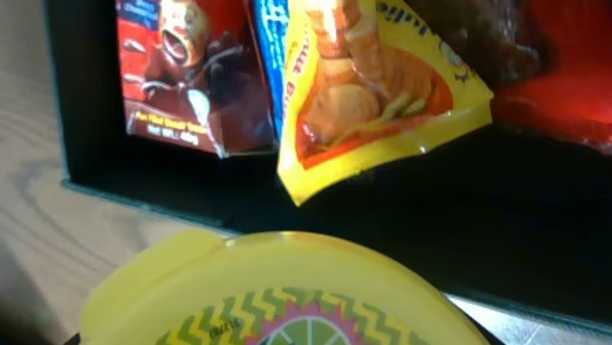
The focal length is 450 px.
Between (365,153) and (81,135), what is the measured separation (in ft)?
0.38

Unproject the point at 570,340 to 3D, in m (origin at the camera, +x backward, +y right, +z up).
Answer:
(-0.196, 0.111, -0.071)

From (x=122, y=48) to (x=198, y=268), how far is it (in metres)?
0.14

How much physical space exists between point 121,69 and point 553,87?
6.15 inches

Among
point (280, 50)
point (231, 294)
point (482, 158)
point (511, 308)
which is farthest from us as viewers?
point (482, 158)

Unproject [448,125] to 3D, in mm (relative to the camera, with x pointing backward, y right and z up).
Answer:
(-129, 40, 13)

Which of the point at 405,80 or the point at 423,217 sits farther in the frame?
the point at 423,217

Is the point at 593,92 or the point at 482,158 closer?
the point at 593,92

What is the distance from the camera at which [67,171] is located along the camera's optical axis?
0.564 feet

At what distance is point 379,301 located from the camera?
66mm

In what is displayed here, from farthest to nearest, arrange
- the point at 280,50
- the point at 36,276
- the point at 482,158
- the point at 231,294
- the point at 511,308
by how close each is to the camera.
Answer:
1. the point at 36,276
2. the point at 482,158
3. the point at 280,50
4. the point at 511,308
5. the point at 231,294

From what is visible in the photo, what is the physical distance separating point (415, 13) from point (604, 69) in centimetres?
5.4

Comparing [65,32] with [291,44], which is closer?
[291,44]

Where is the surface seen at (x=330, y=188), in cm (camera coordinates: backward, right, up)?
(-16.9, 0.9, -0.6)

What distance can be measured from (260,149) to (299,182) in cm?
3.7

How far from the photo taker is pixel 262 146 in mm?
170

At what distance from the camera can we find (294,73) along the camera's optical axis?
0.13 meters

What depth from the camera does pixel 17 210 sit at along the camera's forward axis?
33.4 cm

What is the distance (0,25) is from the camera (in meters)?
0.28

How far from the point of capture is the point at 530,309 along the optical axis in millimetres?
119

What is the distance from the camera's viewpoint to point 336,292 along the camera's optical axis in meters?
0.07

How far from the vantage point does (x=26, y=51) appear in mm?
274

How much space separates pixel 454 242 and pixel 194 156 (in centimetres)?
10.5
